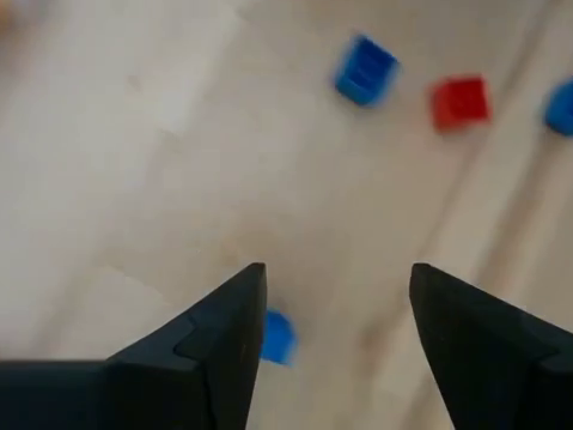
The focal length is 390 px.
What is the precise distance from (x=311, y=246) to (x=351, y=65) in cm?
12.0

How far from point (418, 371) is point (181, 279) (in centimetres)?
18.1

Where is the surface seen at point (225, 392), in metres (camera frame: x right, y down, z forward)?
(-0.011, 0.033, 0.071)

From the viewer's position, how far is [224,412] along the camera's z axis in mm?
71

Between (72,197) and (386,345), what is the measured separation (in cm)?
23.0

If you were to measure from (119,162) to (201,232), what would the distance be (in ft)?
0.219

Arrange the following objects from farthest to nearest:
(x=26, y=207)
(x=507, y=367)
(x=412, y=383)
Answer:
(x=412, y=383)
(x=26, y=207)
(x=507, y=367)

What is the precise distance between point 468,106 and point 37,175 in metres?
0.279

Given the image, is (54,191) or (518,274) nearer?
(54,191)

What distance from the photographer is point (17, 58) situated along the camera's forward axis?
0.234 meters

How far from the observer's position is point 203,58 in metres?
0.251

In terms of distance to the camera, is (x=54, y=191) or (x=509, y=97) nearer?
(x=54, y=191)

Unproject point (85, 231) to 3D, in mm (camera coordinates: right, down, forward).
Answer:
(-123, 10, 241)

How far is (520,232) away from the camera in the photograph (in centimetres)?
29.0

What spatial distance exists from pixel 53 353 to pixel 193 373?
0.759 feet

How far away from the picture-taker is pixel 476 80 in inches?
10.20

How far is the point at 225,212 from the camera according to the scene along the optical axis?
25.4cm

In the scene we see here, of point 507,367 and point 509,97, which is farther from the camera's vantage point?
point 509,97

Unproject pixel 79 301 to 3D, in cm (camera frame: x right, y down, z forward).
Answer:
(-12.7, 5.3, 24.1)

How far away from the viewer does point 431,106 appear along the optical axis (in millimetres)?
277

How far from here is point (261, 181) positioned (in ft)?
0.846

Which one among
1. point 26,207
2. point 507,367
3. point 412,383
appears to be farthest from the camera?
point 412,383

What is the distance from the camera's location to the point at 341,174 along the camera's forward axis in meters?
0.266
